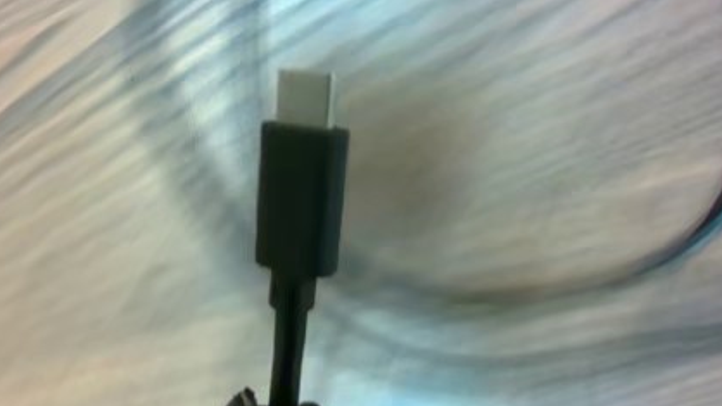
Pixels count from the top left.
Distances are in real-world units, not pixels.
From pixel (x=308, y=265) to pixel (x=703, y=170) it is 18cm.
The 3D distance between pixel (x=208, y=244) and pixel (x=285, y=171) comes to 14cm.
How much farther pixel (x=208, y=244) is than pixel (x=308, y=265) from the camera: 13cm.
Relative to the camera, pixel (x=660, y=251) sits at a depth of 22cm.
